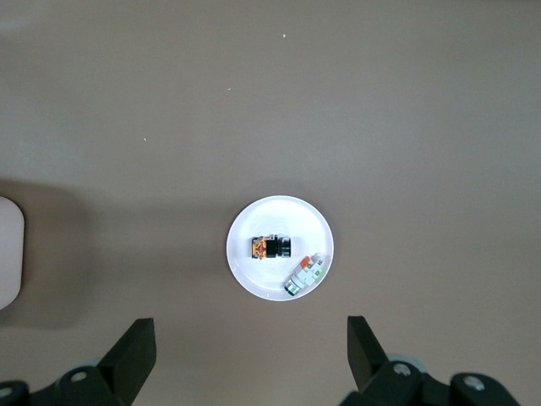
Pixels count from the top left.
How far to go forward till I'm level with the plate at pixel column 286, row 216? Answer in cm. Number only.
41.1
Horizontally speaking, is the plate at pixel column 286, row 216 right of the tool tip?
Yes
